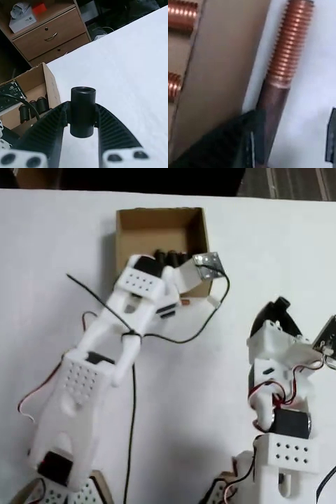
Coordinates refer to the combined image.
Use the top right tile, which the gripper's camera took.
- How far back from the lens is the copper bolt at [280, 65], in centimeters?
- 12.8 centimeters from the camera.
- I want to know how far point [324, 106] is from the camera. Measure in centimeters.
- The camera is 13.4 centimeters from point [324, 106].
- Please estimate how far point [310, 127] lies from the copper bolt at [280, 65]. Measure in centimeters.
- Looks like 2.9 centimeters.
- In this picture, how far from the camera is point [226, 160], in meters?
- About 0.107 meters from the camera.
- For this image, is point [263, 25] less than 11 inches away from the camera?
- yep
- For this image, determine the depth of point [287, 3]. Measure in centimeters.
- Estimated at 12.4 centimeters.
